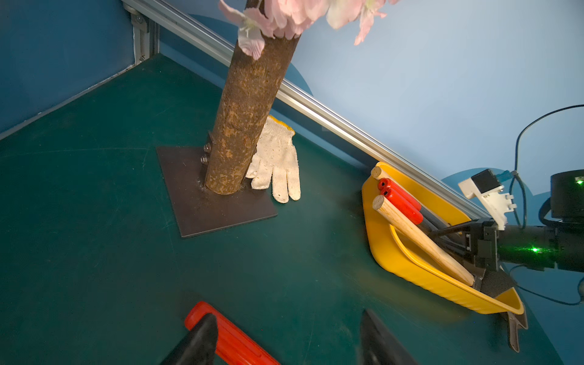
If someone said the brown trunk is nearer the camera than the white work glove, would they be right or wrong?
=> right
A shout from the camera bounces off each object. Which of the white work glove or the brown trunk sends its echo back quicker?
=> the brown trunk
Discarding the one that sits lower in the picture, which of the brown trunk or the white work glove is kept?
=> the brown trunk
